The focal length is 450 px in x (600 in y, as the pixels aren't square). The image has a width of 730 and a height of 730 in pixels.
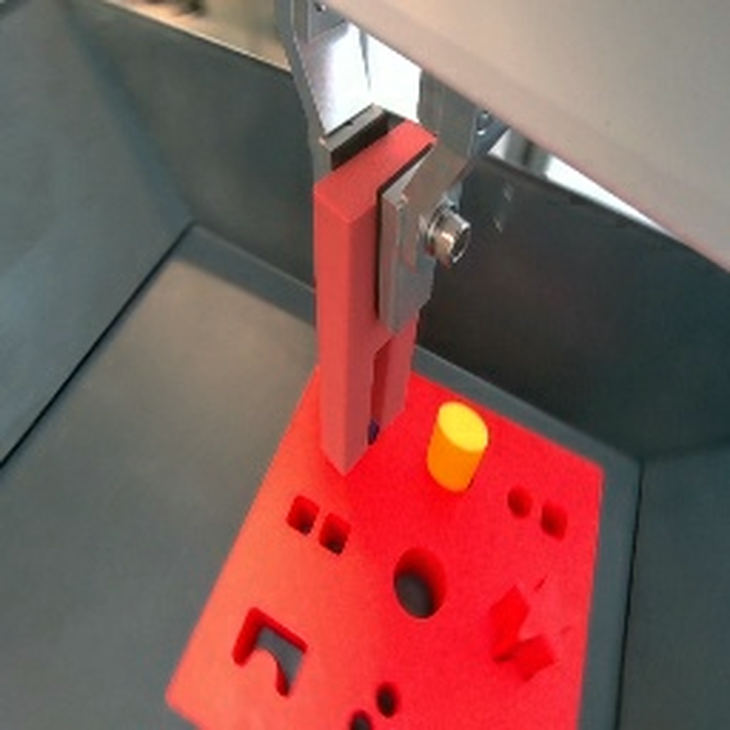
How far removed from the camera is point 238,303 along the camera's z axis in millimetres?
454

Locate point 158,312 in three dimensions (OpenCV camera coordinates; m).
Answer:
(-0.200, -0.040, 0.446)

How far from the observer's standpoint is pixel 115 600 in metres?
0.332

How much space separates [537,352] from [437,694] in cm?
22.8

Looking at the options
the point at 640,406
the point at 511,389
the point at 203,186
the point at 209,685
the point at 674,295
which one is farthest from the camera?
the point at 203,186

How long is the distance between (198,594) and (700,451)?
408 mm

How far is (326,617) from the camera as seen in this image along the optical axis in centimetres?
28.7

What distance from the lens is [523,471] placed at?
334 mm

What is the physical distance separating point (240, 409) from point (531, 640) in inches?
10.66

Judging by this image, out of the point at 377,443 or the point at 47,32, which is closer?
the point at 377,443

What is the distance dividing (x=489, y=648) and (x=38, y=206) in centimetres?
46.5

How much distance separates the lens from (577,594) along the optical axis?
0.979 feet

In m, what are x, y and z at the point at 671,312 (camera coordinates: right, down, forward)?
(0.232, -0.029, 0.325)

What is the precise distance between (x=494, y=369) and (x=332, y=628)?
0.233 m

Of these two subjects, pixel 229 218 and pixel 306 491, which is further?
pixel 229 218

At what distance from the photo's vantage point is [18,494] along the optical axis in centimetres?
36.3

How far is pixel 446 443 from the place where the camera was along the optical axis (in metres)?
0.294

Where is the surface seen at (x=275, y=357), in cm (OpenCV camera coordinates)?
(-7.8, -0.5, 42.7)

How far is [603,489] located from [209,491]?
337 millimetres

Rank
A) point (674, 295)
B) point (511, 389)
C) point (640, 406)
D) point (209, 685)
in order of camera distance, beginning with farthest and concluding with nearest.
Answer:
point (511, 389), point (640, 406), point (674, 295), point (209, 685)

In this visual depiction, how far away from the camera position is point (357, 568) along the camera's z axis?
0.300m

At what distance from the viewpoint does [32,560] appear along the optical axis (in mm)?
342

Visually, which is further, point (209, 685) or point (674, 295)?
point (674, 295)
